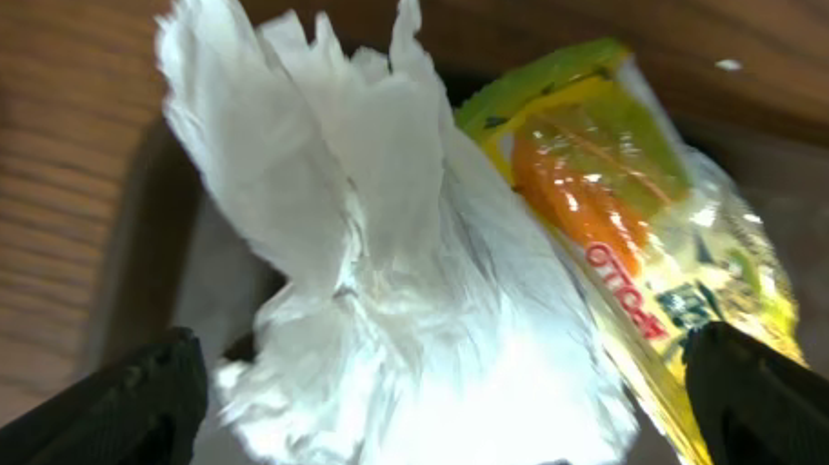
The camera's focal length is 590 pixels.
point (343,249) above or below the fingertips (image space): Above.
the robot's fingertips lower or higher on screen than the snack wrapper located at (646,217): Lower.
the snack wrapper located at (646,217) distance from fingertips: 8 cm.
